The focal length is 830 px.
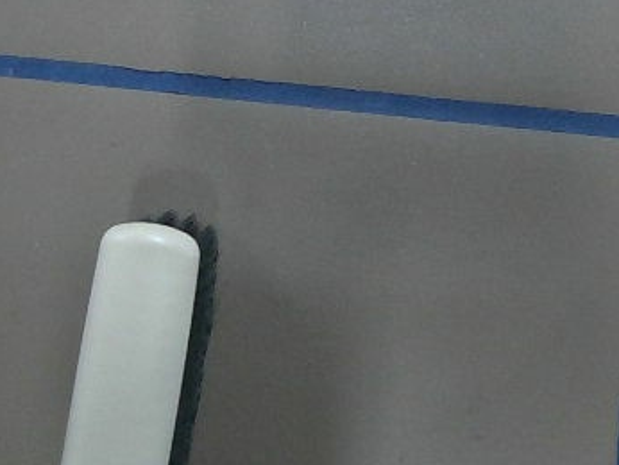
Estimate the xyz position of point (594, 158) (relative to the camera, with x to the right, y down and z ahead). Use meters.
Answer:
(0.124, -0.032, 0.358)

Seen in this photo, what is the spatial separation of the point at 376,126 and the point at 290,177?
45mm

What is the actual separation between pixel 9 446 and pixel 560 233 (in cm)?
25.9

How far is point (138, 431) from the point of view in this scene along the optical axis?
31.4cm

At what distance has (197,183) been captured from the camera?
1.215 feet

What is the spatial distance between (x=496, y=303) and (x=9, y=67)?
24.4 centimetres

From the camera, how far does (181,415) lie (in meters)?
0.369

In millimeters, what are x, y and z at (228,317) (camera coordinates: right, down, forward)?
(-36, 37, 368)

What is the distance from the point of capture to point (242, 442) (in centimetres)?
36.7

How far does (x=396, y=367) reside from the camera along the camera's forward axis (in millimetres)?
363

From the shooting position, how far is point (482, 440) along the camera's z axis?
360 millimetres

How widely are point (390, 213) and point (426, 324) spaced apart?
5.0cm

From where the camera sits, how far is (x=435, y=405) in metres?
0.361

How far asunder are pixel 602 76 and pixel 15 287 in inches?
10.92

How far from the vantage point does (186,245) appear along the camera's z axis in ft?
1.040

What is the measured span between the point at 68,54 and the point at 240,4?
0.271 ft

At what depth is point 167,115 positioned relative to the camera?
1.219ft

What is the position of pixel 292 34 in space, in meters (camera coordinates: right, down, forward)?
(-0.008, -0.089, 0.368)
